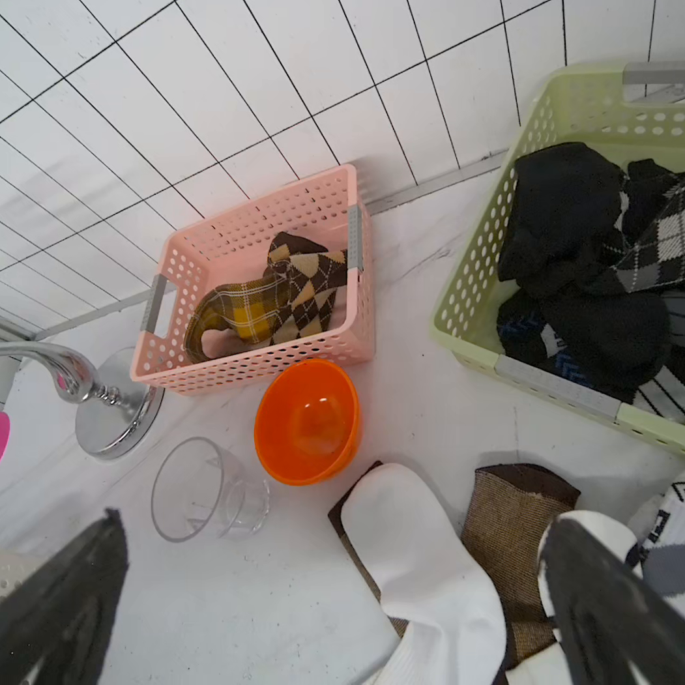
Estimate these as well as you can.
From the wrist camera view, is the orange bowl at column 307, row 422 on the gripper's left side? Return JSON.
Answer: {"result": true}
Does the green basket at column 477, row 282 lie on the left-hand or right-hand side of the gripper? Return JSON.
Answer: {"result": "right"}
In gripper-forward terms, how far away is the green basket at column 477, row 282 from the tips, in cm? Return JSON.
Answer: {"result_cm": 31.0}
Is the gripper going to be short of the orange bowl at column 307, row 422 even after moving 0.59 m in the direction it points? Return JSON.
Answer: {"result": false}
